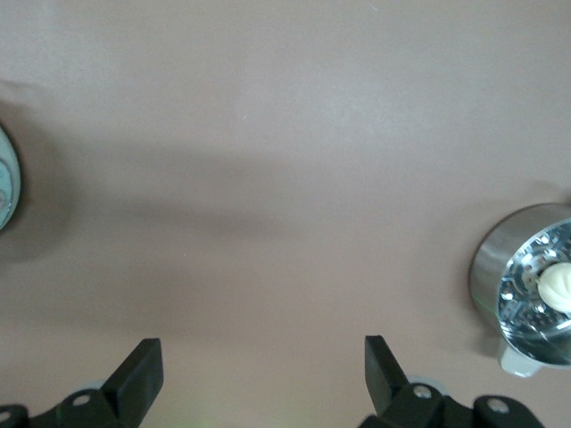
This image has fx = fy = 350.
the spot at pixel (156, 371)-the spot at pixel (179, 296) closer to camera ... The spot at pixel (156, 371)
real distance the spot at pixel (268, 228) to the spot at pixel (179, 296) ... 19.5 cm
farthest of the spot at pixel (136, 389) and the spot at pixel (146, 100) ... The spot at pixel (146, 100)
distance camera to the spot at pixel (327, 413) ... 63.7 cm
